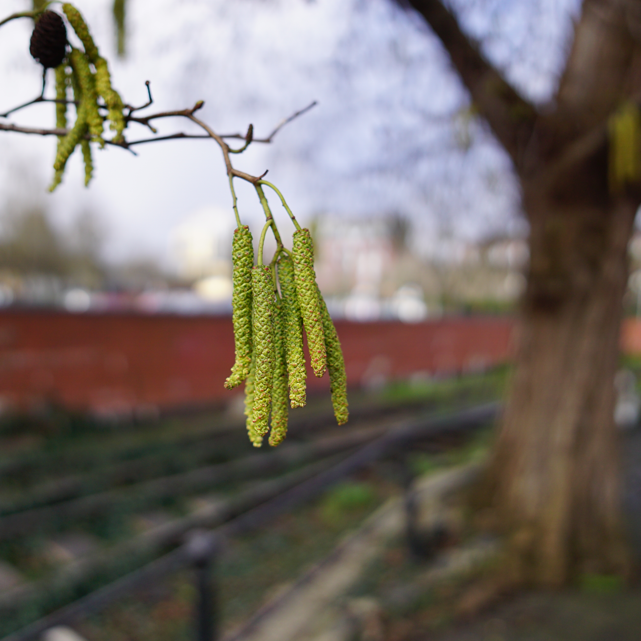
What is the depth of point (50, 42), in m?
0.251
